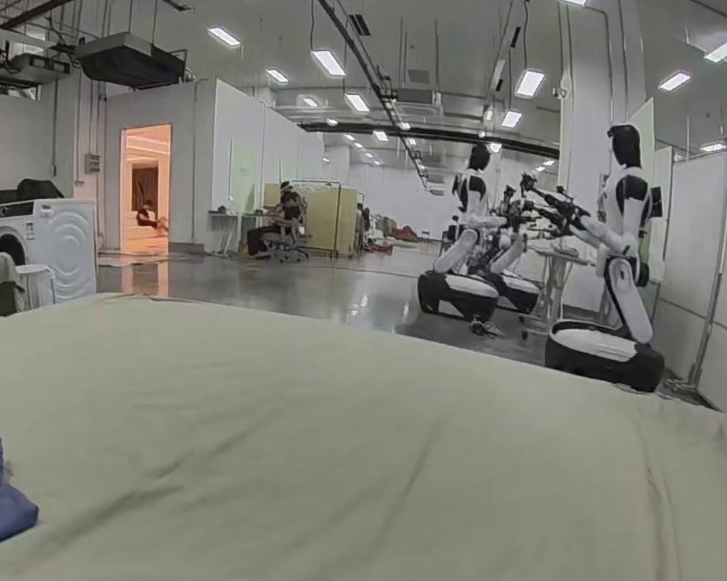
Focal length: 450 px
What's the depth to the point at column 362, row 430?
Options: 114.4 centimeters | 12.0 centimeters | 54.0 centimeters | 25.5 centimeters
54.0 centimeters
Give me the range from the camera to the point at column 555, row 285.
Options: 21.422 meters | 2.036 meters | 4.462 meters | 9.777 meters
4.462 meters
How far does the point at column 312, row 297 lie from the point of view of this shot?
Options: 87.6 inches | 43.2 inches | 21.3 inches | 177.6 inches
177.6 inches
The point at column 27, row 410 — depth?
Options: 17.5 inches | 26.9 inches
17.5 inches
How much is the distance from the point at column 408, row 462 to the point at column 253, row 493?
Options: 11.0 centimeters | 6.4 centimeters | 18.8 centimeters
18.8 centimeters
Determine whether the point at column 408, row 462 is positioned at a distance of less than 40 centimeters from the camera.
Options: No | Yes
No
